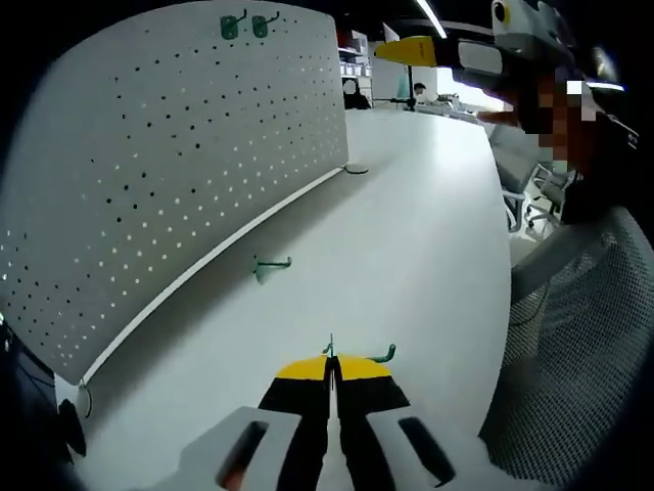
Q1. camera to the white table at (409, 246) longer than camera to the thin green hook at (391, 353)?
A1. yes

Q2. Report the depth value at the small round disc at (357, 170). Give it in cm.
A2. 45.2 cm

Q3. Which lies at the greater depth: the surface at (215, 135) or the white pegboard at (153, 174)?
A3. the surface at (215, 135)

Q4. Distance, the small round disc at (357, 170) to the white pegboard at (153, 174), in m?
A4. 0.393 m

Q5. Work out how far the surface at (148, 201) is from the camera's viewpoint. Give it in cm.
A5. 17.8 cm

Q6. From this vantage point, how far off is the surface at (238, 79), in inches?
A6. 7.8 in

